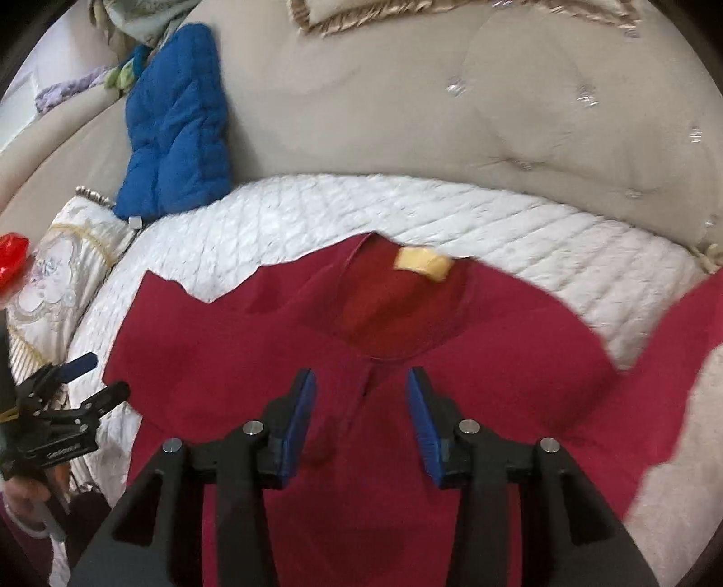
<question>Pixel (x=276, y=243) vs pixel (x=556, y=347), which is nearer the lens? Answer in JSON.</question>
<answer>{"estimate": "pixel (x=556, y=347)"}</answer>
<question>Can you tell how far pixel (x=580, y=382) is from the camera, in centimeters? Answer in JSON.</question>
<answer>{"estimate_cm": 11.9}</answer>
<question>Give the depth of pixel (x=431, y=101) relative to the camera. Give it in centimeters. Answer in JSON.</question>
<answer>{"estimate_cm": 27.3}</answer>
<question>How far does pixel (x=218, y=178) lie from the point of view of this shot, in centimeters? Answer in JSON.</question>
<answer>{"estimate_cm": 46.8}</answer>
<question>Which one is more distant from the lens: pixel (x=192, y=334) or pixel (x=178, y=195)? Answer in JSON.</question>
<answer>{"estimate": "pixel (x=178, y=195)"}</answer>
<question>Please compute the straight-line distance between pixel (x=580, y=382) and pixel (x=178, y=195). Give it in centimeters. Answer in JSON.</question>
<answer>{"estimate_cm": 68.7}</answer>
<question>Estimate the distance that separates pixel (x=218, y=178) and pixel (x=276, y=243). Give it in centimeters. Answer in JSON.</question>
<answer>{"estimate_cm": 30.3}</answer>
